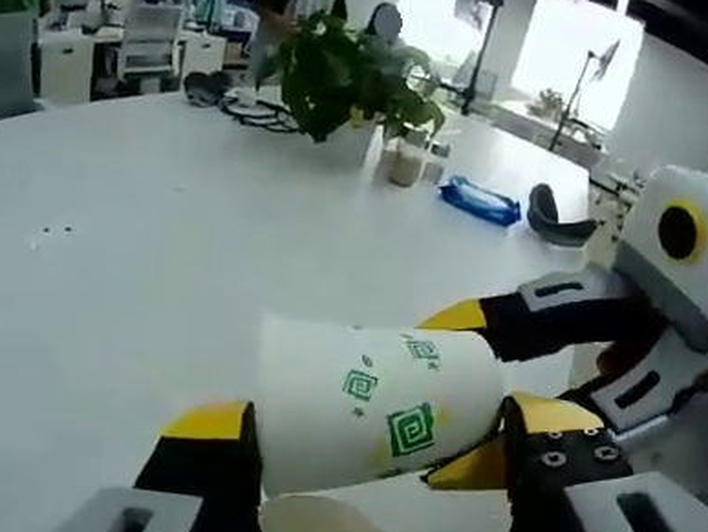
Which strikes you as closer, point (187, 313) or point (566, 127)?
point (187, 313)

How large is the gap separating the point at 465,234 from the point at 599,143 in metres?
3.003

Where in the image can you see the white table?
(4, 278)

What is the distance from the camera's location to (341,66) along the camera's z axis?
2.092 ft

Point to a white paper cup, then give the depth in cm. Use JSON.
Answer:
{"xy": [361, 406], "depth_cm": 10.5}

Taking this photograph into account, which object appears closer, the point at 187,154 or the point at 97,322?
the point at 97,322

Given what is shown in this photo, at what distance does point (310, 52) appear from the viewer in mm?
639

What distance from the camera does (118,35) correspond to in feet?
6.877

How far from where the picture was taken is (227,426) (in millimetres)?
94

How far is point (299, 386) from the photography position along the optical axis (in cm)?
10.3

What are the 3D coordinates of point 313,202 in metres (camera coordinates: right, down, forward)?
(-0.068, -0.107, 0.643)

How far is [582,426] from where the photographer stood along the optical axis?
82mm

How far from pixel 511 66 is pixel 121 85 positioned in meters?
4.912

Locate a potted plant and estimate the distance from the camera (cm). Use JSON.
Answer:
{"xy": [343, 86], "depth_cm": 64.6}

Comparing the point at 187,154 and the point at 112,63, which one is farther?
the point at 112,63

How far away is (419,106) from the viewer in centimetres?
70.6

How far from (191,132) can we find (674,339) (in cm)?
88.8

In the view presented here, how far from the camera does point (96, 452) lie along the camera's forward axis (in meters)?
0.224

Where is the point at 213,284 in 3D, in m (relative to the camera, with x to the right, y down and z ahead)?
(-0.160, 0.023, 0.420)

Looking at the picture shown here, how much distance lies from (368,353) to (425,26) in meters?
6.023
